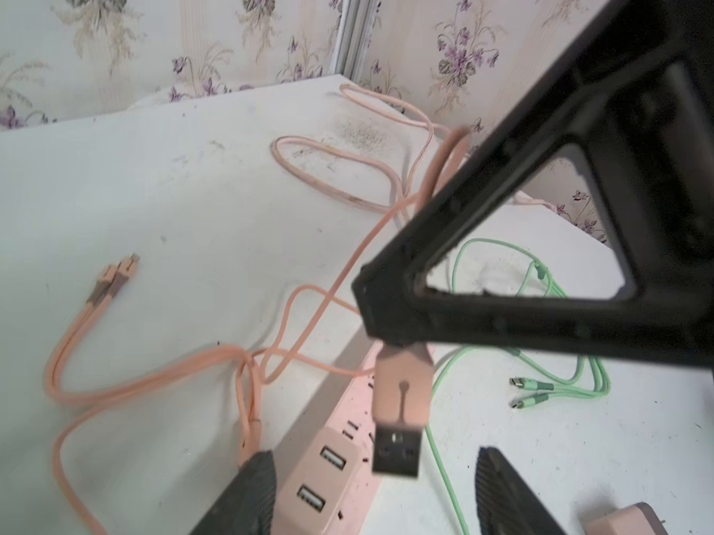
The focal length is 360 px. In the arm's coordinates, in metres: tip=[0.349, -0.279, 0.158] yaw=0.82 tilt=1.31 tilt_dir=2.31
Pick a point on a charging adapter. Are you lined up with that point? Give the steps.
Charging adapter: at (308, 502)
Spot straight below the gripper: (379, 466)
Gap right in the image ≈ -0.009 m
Gap up in the image ≈ 0.012 m, after correcting for the viewing angle (in raw pixels, the point is below the landing spot)
Image right, in the arm's axes = (cos(yaw), sin(yaw)) = (cos(0.82), sin(0.82)) = (0.682, 0.731)
Image up, in the arm's axes = (-sin(yaw), cos(yaw)) = (-0.731, 0.682)
Move = gap right × image right + gap up × image up = -0.009 × (0.682, 0.731) + 0.012 × (-0.731, 0.682) = (-0.015, 0.002) m
New position = tip + move = (0.349, -0.279) + (-0.015, 0.002) = (0.334, -0.277) m
Length of the move = √((-0.015)² + 0.002²) = 0.015 m
Lined up (within 0.02 m)? 0.015 < 0.02, so yes
